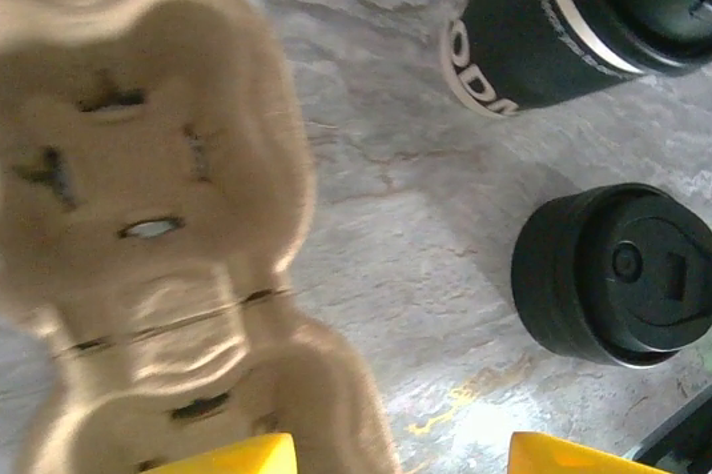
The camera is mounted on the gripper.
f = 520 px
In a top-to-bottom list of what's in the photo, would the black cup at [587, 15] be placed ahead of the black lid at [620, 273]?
yes
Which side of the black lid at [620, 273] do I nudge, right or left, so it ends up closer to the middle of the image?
right
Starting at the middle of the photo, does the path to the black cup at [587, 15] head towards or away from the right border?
towards
